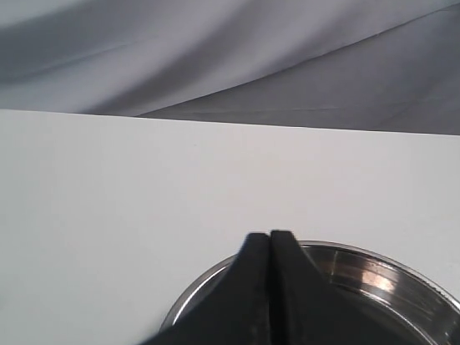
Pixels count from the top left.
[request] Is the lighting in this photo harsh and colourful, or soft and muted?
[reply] Soft and muted
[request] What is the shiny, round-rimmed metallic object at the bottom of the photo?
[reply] A metal bowl or pan
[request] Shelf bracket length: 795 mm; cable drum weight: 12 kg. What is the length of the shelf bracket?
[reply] 795 mm
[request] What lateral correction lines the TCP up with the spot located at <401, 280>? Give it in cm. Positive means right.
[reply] 10.4
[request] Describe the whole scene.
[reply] A shiny round metal vessel sits on a plain white surface, partly cut off by the bottom of the photo. A dark gripper shape reaches up in front of it from the bottom edge. Behind the white surface is a plain grey background with soft shading.
